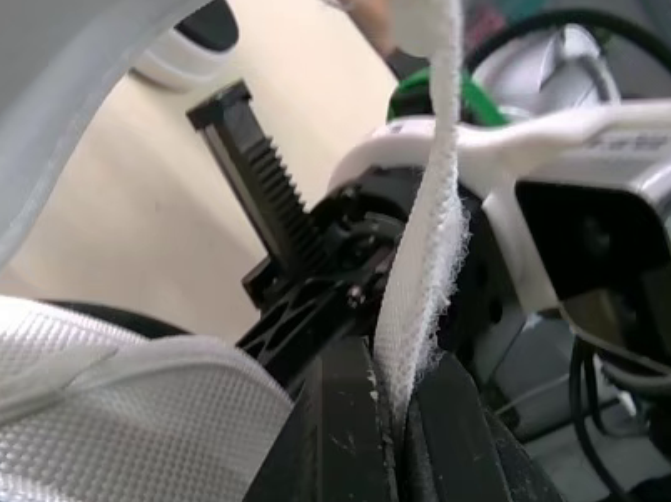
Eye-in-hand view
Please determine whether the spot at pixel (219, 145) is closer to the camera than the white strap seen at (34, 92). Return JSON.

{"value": false}

